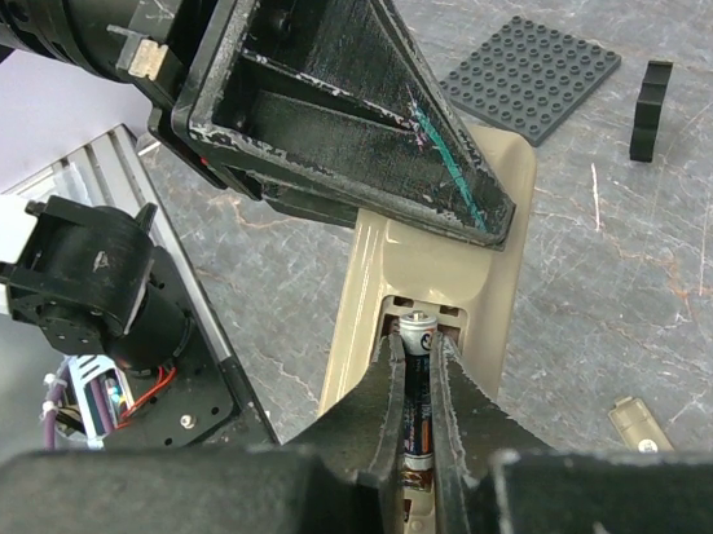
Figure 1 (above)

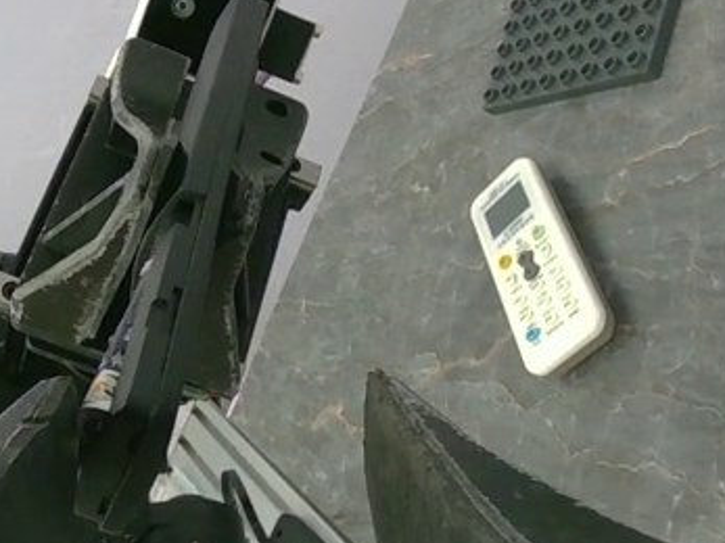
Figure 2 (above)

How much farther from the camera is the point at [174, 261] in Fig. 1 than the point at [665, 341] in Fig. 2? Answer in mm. 99 millimetres.
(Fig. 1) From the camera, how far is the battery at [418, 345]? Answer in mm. About 142 millimetres.
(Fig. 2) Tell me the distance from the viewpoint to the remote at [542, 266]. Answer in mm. About 487 millimetres.
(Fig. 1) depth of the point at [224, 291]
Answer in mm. About 503 millimetres.
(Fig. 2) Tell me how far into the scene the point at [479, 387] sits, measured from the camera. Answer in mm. About 522 millimetres.
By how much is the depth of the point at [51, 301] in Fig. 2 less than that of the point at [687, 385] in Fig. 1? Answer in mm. 122 millimetres.
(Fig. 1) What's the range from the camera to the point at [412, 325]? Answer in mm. About 143 millimetres.
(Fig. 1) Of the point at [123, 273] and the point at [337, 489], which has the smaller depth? The point at [337, 489].
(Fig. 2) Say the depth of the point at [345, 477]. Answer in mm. About 593 millimetres.
